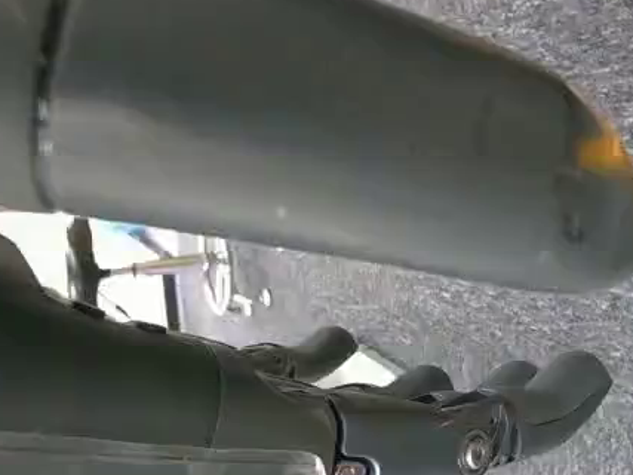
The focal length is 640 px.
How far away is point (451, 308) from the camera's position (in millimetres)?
999

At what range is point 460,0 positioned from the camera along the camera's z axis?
0.857 meters

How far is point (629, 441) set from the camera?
28.15 inches

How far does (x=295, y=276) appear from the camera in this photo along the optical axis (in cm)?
153.6

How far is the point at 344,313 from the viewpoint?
52.51 inches

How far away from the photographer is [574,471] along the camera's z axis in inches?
31.90

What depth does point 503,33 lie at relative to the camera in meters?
0.791

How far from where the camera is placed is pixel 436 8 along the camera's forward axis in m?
0.908

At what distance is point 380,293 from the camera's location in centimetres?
119.3
